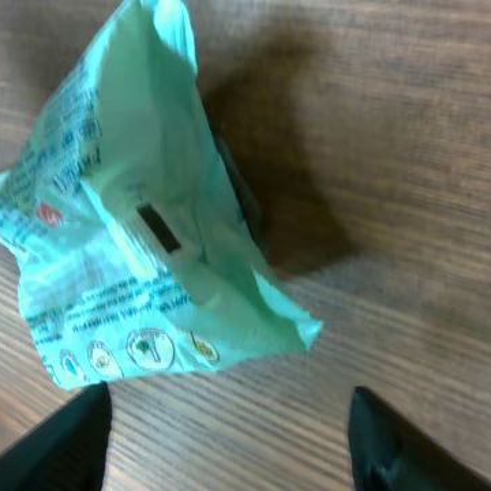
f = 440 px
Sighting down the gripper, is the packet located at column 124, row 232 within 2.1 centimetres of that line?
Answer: No.
